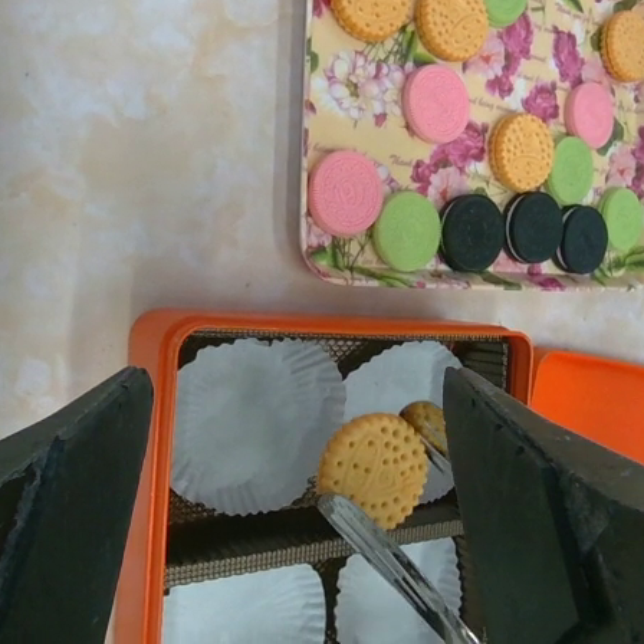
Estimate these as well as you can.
Laterally, the floral tray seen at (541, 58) lies away from the gripper tips by 16 cm to the right.
Laterally, the orange cookie seen at (452, 12) lies away from the gripper tips by 9 cm to the right.
Laterally, the black cookie seen at (473, 220) lies away from the gripper tips by 10 cm to the right.
In the pointing direction, the distance still to close between the jaws and the black cookie seen at (473, 220) is 19 cm.
The axial distance from the jaws to the floral tray is 29 cm.
